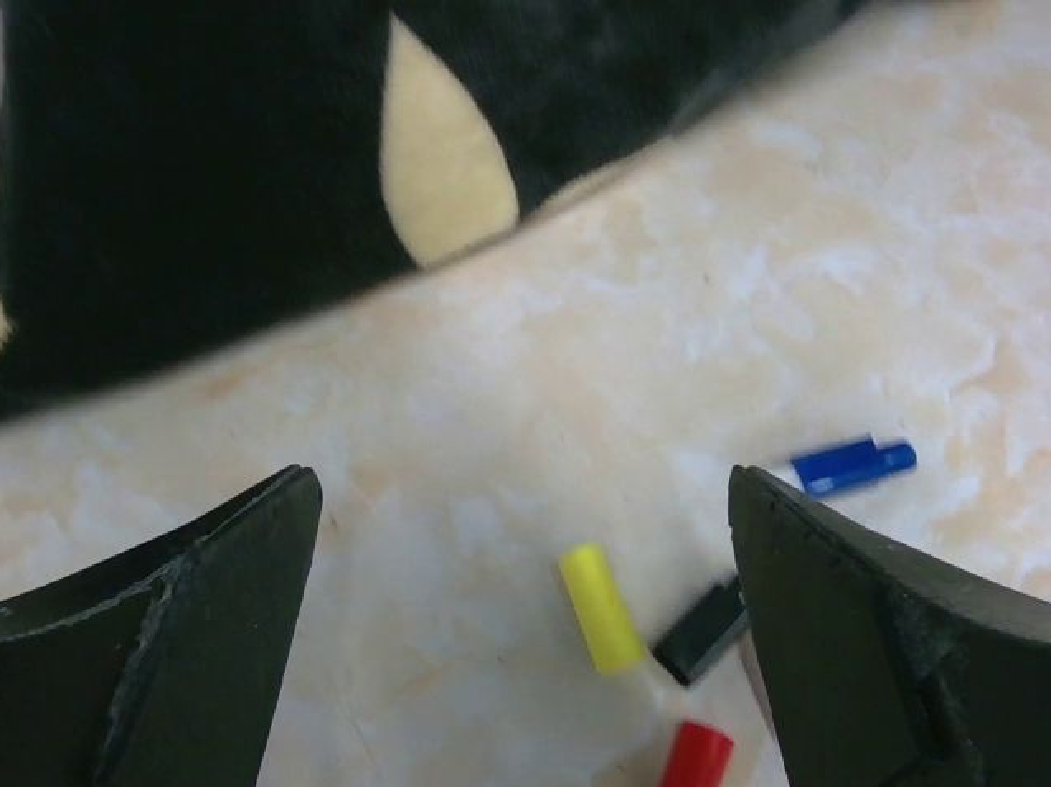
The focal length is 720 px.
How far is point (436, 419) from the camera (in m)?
0.211
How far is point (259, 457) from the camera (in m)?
0.208
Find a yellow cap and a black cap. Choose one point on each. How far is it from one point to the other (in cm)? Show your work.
Yellow cap: pixel (601, 607), depth ≈ 17.6 cm
Black cap: pixel (703, 631), depth ≈ 17.0 cm
Difference in the image plane ≈ 2.4 cm
Depth difference = 17.6 − 17.0 = 0.6 cm
Total distance = √(difference in the image plane² + depth difference²) = √(2.4² + 0.6²) = 2.5 cm
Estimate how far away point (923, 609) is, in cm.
7.7
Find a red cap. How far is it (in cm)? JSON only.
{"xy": [695, 759], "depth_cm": 16.1}
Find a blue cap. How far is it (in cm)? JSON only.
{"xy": [848, 466], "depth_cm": 18.5}
